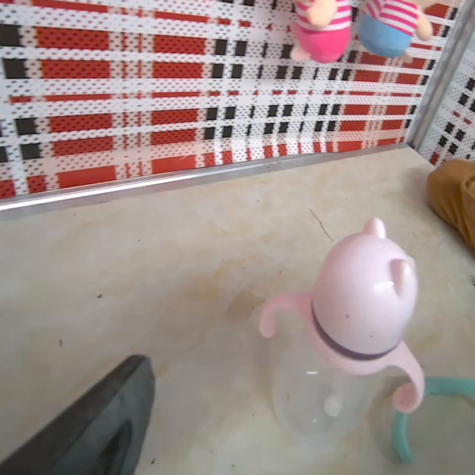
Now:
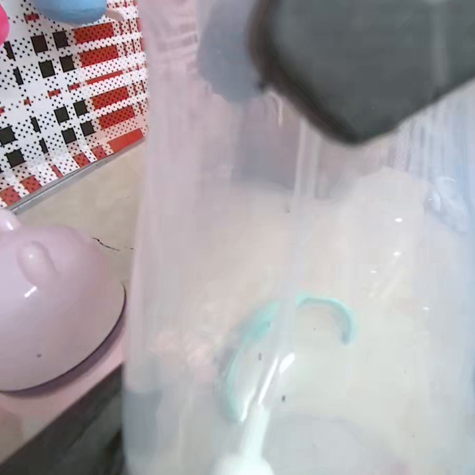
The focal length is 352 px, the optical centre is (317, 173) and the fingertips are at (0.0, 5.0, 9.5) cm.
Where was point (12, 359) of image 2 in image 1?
[358, 328]
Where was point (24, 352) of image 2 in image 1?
[367, 329]
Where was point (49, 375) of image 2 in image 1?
[362, 349]
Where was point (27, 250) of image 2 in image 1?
[405, 265]
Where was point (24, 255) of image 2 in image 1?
[402, 267]
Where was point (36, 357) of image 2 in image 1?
[369, 336]
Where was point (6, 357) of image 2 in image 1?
[356, 325]
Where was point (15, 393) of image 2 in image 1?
[333, 345]
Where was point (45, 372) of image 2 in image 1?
[362, 346]
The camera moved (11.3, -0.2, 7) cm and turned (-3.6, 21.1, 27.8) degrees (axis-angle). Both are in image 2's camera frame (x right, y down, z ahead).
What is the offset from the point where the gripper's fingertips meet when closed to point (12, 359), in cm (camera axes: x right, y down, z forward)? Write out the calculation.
Same point in image 1: (358, 328)
Lens distortion: small
Without the rotation = (358, 328) rotated by (3.6, -21.1, -27.8) degrees = (293, 296)
Shift in x = 293 − 12 = 281 px
Pixels from centre = 293 − 317 = -24 px
Depth = (focal length × move right − pixels from centre × move ahead) / shift = (352 × 11.3 − (-24) × 7) / 281 = (3977.6 − (-168)) / 281 = 4145.6 / 281 = 14.8 cm
Right of the camera ≈ -12.9 cm
Down from the camera ≈ 7.3 cm
From the fingertips = (right, down, depth) − fingertips = (-12.9, 7.3, 14.8) − (0.0, 5.0, 9.5) = (-12.9, 2.3, 5.3) cm
Between the fingers? no
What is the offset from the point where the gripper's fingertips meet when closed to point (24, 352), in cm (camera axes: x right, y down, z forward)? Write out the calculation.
Same point in image 1: (367, 329)
Lens distortion: small
Without the rotation = (367, 329) rotated by (3.6, -21.1, -27.8) degrees = (301, 292)
Shift in x = 301 − 24 = 277 px
Pixels from centre = 301 − 317 = -16 px
Depth = (focal length × move right − pixels from centre × move ahead) / shift = (352 × 11.3 − (-16) × 7) / 277 = (3977.6 − (-112)) / 277 = 4089.6 / 277 = 14.8 cm
Right of the camera ≈ -12.4 cm
Down from the camera ≈ 7.1 cm
From the fingertips = (right, down, depth) − fingertips = (-12.4, 7.1, 14.8) − (0.0, 5.0, 9.5) = (-12.4, 2.1, 5.3) cm
Between the fingers? no
